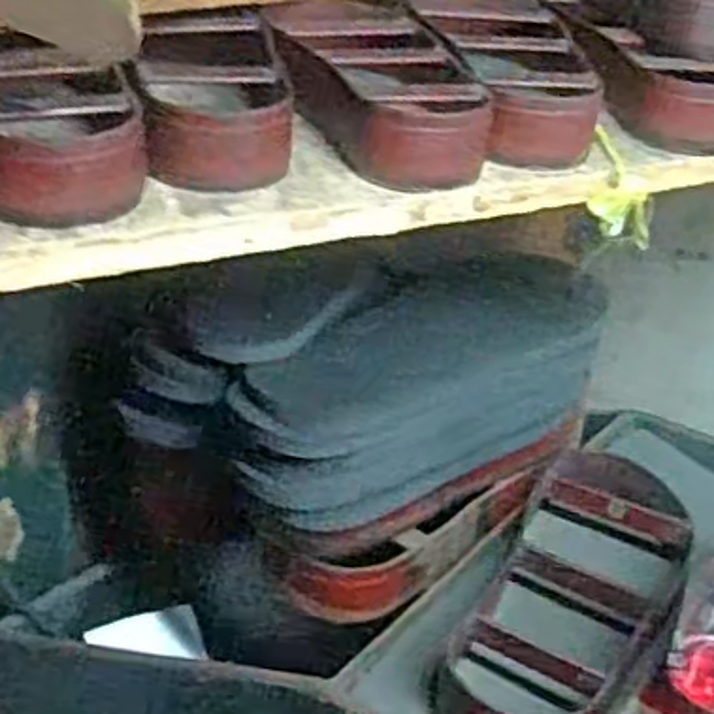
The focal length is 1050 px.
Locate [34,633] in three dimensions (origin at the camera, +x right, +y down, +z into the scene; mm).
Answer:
(-220, 190, 738)

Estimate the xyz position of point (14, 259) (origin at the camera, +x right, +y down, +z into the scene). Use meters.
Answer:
(-0.138, -0.040, 0.437)

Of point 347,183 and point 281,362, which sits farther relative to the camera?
point 281,362

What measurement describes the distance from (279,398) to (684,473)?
14.40 inches

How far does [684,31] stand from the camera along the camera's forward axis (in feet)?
1.96

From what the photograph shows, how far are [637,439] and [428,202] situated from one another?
374 mm

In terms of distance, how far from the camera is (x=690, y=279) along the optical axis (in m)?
1.61

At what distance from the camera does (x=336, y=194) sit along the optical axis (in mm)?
506

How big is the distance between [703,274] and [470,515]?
1.07m

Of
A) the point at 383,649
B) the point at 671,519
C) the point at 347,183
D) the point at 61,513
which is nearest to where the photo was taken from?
the point at 347,183

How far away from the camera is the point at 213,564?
80.3 centimetres

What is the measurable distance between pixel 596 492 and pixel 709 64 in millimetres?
273

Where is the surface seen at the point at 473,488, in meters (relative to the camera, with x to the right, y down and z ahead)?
(0.074, 0.084, 0.659)

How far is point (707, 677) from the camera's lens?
54.2 centimetres

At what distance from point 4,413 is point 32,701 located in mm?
207

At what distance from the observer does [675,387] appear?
1.68 meters

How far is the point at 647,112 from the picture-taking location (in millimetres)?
586

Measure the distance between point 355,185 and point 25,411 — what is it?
0.30 m

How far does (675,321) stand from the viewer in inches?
64.68

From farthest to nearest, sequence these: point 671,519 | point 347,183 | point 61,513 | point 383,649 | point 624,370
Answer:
point 624,370
point 61,513
point 671,519
point 383,649
point 347,183

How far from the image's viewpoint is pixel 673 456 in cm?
79.2

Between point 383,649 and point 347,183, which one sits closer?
point 347,183
